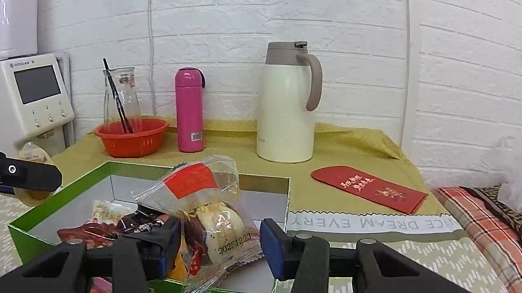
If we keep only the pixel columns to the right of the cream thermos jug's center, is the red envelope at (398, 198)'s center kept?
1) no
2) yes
2) yes
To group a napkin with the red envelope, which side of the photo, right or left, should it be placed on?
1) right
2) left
1) right
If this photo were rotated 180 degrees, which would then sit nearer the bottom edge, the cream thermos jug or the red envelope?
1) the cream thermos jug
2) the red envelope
1) the cream thermos jug
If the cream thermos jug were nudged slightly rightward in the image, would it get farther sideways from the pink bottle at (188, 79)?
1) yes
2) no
1) yes
